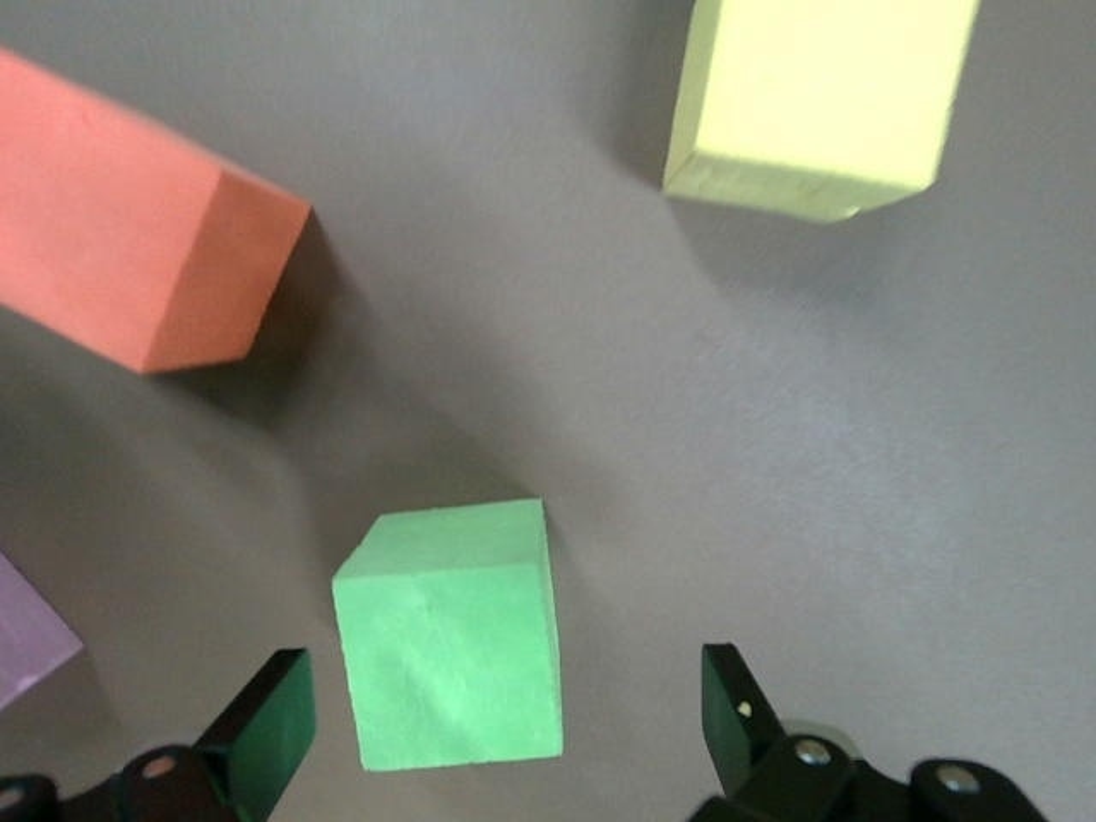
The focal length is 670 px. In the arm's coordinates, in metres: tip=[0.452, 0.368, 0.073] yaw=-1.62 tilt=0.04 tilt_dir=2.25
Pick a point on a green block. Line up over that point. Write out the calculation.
Green block: pixel (449, 660)
Spot straight below the gripper: (514, 618)
Gap right in the image: about -0.018 m
Gap up in the image: about -0.012 m
Image right, in the arm's axes = (cos(yaw), sin(yaw)) = (cos(-1.62), sin(-1.62)) = (-0.049, -0.999)
Image up, in the arm's axes = (-sin(yaw), cos(yaw)) = (0.999, -0.049)
Move = gap right * image right + gap up * image up = -0.018 * (-0.049, -0.999) + (-0.012) * (0.999, -0.049) = (-0.011, 0.019) m
Goal = tip + move = (0.452, 0.368) + (-0.011, 0.019) = (0.441, 0.387) m
Distance to move = sqrt((-0.011)^2 + 0.019^2) = 0.022 m
Lined up before moving (within 0.02 m)? 0.022 >= 0.02, so no
